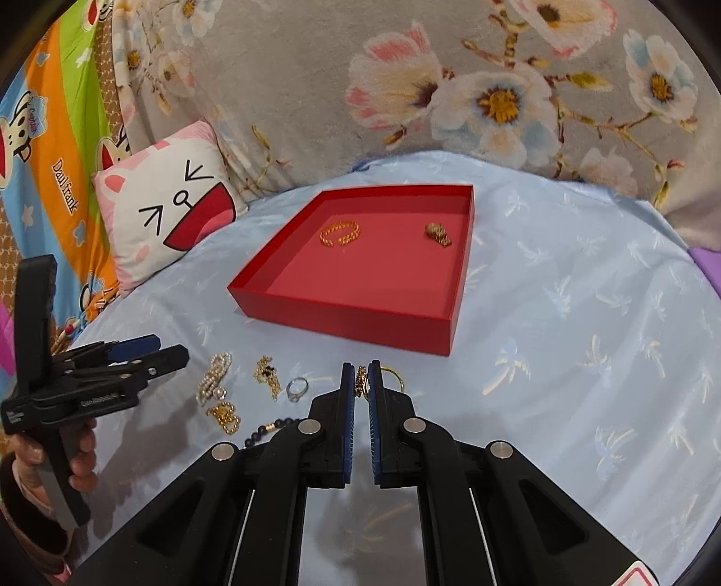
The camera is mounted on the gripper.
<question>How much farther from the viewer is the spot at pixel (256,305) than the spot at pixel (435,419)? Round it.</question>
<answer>Approx. 4 inches.</answer>
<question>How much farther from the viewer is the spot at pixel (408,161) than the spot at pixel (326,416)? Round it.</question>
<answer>Approx. 14 inches.</answer>
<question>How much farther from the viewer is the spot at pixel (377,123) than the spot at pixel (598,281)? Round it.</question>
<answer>Approx. 7 inches.</answer>
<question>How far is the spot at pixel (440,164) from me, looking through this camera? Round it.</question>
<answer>Approx. 16 inches.</answer>
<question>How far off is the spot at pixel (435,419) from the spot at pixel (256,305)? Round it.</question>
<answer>Approx. 8 inches.</answer>
